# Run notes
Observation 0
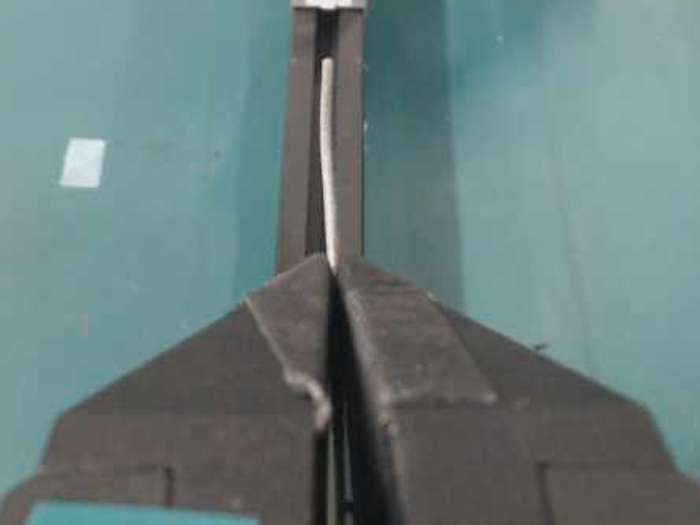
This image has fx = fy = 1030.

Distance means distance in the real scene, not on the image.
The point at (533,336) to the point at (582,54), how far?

About 107 millimetres.

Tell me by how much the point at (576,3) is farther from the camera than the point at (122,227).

About 59 millimetres.

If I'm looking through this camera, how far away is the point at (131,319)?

About 258 millimetres.

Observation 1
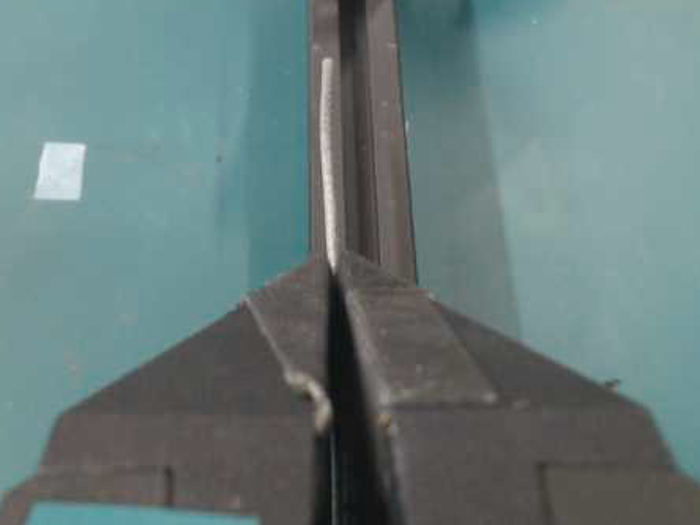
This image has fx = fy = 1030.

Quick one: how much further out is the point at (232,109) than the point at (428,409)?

About 173 millimetres.

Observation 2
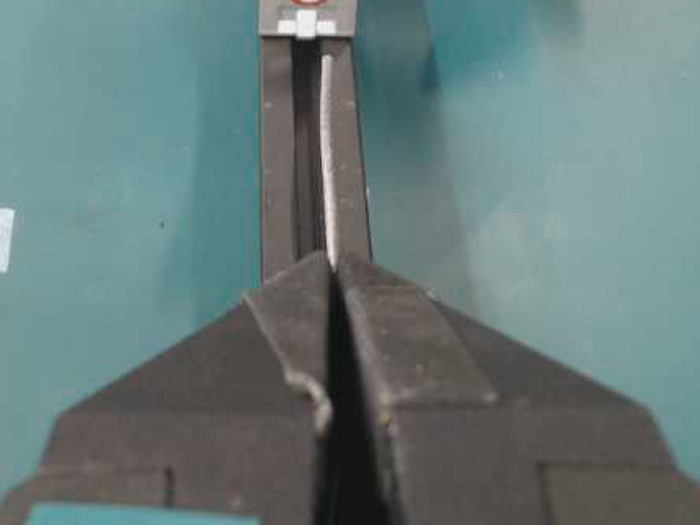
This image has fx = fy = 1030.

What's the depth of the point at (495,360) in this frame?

About 99 millimetres.

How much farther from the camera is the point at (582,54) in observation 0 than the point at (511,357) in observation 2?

221 millimetres.

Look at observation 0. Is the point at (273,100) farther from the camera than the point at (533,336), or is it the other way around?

The point at (273,100).

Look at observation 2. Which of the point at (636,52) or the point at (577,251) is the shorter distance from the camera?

The point at (577,251).

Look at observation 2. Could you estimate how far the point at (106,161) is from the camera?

About 237 millimetres.

